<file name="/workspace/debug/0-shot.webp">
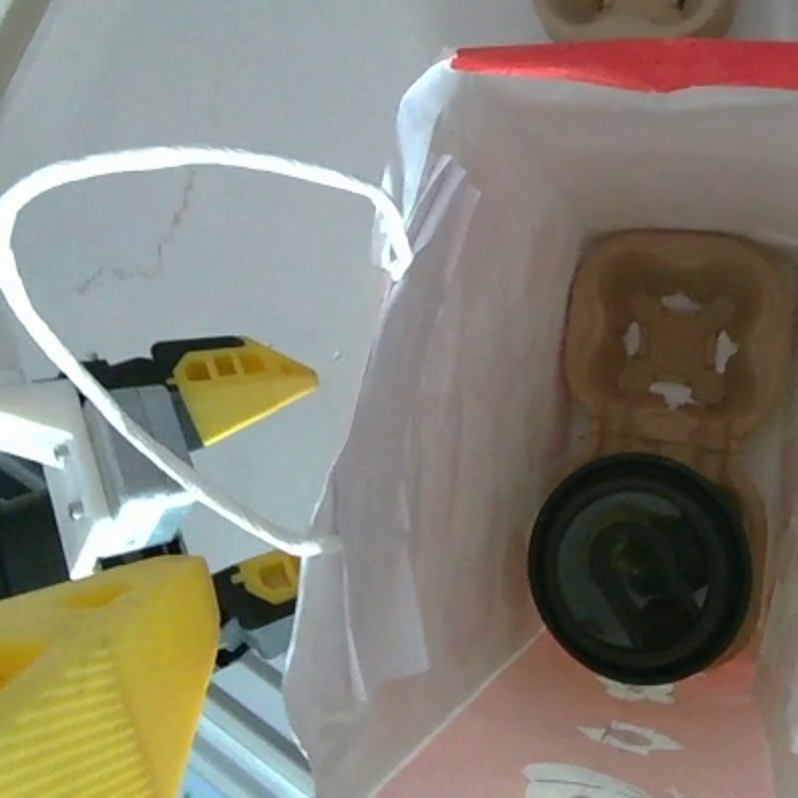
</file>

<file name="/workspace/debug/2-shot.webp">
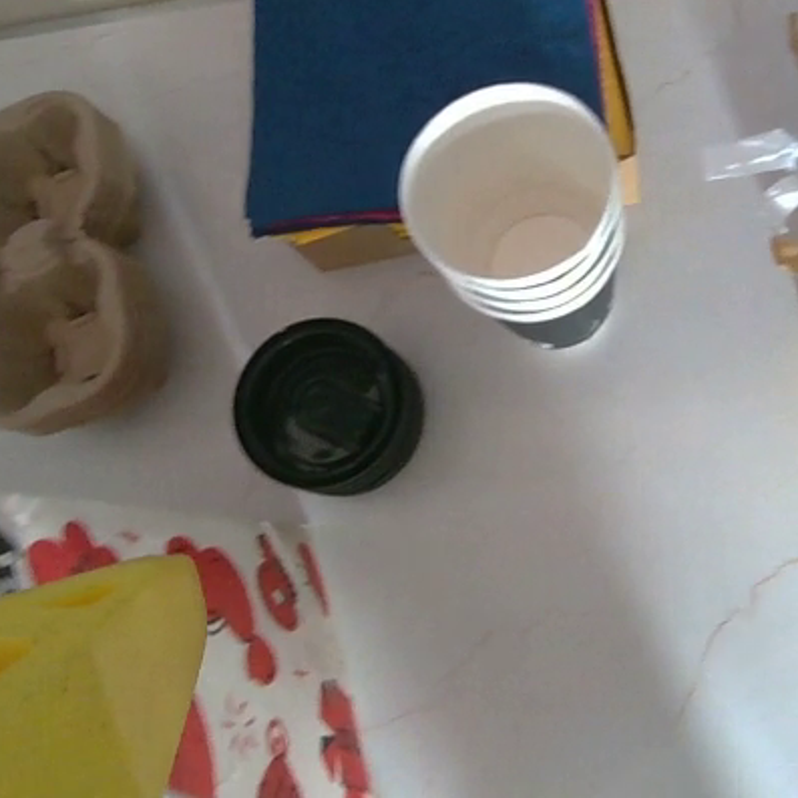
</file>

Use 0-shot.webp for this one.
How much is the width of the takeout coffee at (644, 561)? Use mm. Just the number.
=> 86
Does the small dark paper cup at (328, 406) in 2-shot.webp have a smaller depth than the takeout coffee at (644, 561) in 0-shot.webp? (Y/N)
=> N.
